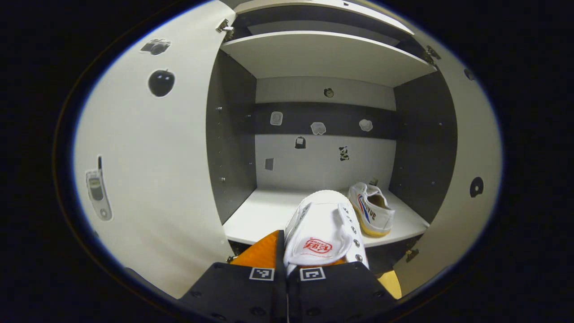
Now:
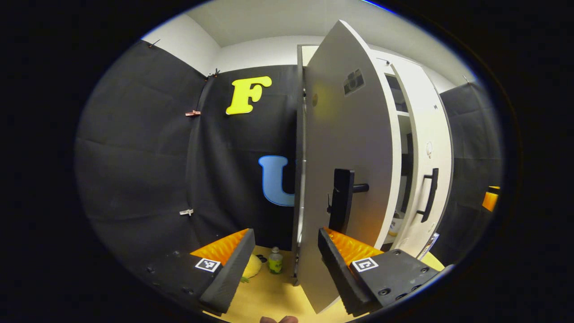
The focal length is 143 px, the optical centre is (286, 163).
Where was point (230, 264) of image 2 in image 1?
on the gripper
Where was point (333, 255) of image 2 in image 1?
on the gripper
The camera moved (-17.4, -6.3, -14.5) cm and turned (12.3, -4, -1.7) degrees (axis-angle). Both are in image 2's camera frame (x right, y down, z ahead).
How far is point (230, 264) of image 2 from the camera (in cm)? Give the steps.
Match in image 1: it moves with the camera, so can't triangulate
Estimated depth ≈ 6.8 cm
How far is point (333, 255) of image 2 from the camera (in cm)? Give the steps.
Match in image 1: it moves with the camera, so can't triangulate
Estimated depth ≈ 8.3 cm
